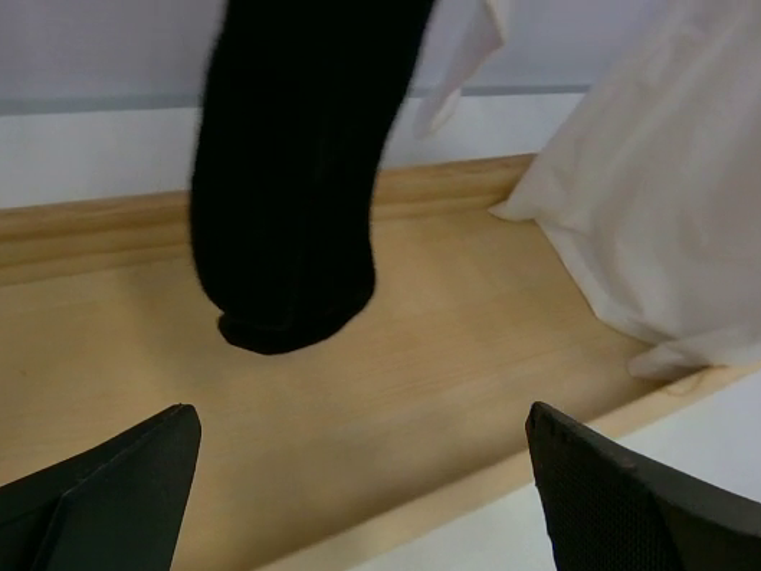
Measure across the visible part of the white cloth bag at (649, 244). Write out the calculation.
Physical span ≈ 24.3 cm
Edge pixels: (649, 29), (649, 377)
Span in the image = 377 - 29 = 348 px
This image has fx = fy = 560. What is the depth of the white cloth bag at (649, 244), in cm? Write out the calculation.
Distance from the camera = focal length * physical span / span in the image = 560 * 24.3 / 348 = 39.1 cm
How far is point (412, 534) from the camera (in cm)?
27.7
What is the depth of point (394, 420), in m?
0.359
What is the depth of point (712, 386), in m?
0.403
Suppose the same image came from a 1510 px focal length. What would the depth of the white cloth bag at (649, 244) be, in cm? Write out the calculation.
Distance from the camera = focal length * physical span / span in the image = 1510 * 24.3 / 348 = 105.4 cm
